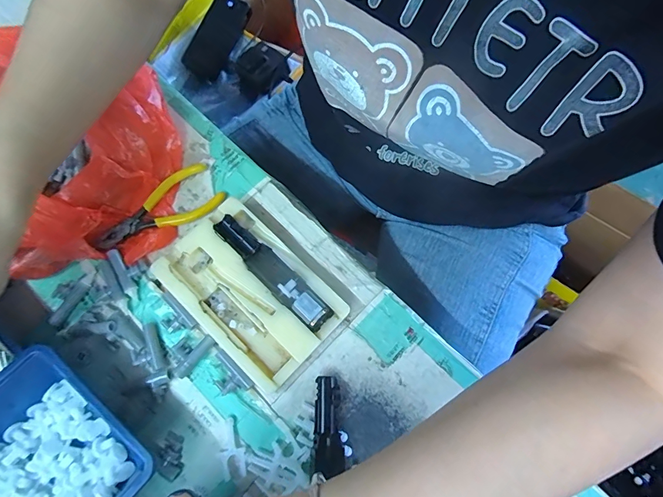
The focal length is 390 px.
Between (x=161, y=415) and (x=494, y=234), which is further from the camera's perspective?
(x=494, y=234)

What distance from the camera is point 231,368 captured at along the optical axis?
29.6 centimetres

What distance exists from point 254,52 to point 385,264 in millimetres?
477

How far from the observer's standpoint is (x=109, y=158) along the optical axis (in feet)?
1.048

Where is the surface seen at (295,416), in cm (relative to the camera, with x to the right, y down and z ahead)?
(-2.7, 12.8, 29.4)

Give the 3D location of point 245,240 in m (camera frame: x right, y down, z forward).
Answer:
(-0.070, -0.006, 0.315)

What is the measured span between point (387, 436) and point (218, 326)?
153mm

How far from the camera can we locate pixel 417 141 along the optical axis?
0.814ft

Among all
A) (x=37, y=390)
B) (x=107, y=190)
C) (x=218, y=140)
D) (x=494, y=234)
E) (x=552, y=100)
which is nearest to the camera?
(x=552, y=100)

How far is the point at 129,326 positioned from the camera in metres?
0.306

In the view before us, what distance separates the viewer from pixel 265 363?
0.960 ft

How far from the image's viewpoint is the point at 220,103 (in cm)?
69.4

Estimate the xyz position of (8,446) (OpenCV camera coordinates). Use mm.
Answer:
(-229, 141, 273)

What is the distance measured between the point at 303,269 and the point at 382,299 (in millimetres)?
71

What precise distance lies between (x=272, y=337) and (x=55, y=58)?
0.235 meters

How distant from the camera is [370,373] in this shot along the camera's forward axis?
304 millimetres

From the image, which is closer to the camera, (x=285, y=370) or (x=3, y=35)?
(x=285, y=370)

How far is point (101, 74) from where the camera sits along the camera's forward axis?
26.7cm

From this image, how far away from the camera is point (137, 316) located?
314 mm

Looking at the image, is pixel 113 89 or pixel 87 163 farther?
pixel 87 163

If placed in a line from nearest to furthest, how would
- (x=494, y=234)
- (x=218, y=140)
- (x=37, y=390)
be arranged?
(x=37, y=390)
(x=218, y=140)
(x=494, y=234)

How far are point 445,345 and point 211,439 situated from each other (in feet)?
0.636

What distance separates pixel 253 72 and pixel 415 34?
0.545 m
